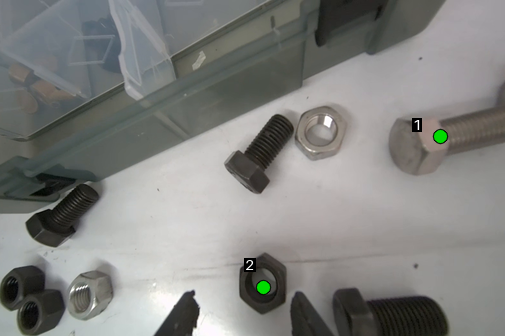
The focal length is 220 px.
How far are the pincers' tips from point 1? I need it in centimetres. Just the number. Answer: 10.8
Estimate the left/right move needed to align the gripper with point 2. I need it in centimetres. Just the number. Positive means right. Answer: 1.3
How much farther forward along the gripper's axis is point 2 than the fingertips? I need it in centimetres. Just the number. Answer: 1.9
